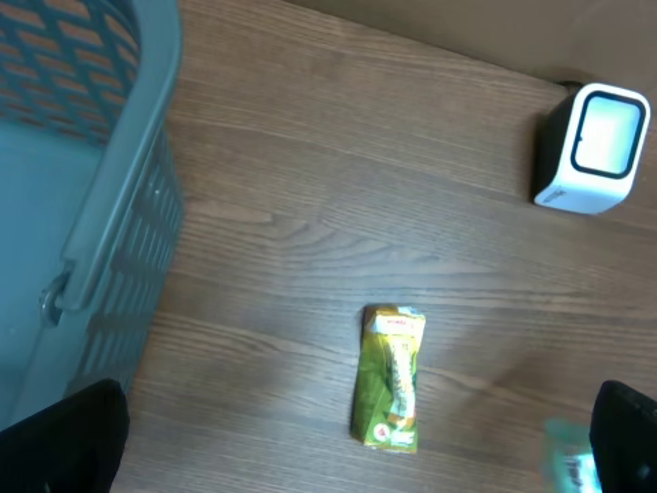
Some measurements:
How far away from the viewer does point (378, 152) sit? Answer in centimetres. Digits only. 50.1
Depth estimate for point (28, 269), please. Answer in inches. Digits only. 16.8
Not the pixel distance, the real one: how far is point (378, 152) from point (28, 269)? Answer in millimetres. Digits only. 368
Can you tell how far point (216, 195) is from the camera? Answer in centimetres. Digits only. 47.5
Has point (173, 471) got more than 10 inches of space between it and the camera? yes
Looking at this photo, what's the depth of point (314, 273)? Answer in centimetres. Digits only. 47.1
